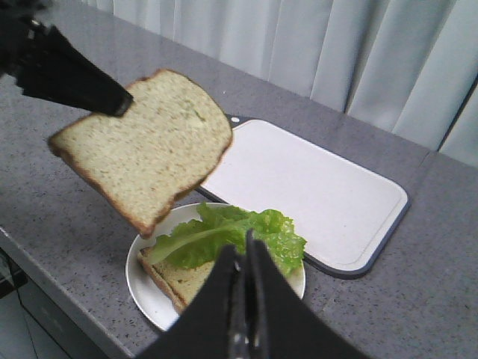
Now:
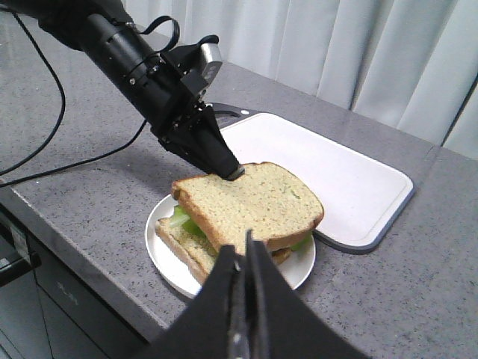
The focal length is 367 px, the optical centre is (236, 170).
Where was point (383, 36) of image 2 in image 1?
[378, 38]
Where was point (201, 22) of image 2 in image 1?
[190, 21]
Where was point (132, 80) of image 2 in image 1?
moved
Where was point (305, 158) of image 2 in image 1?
[297, 171]
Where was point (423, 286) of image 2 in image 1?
[417, 312]
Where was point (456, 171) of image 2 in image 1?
[452, 179]
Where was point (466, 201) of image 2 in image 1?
[462, 213]
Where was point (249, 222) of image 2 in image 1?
hidden
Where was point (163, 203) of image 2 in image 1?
hidden
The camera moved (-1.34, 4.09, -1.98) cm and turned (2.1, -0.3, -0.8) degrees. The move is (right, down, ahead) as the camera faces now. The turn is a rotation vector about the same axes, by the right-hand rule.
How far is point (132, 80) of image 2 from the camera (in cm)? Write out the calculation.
Same point in image 1: it moved, so can't triangulate
Depth ≈ 36.7 cm
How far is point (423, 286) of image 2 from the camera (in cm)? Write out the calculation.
Same point in image 1: (417, 312)
Lens distortion: small
Without the rotation = (417, 312) rotated by (-2.1, 0.3, 0.8) degrees = (420, 331)
Shift in y = 331 − 286 = 45 px
Pixels from centre = 331 − 170 = 161 px
Depth = (focal length × move down − pixels from centre × move ahead) / shift = (367 × 4.09 − 161 × (-1.98)) / 45 = (1501.03 − (-318.78)) / 45 = 1819.81 / 45 = 40.4 cm
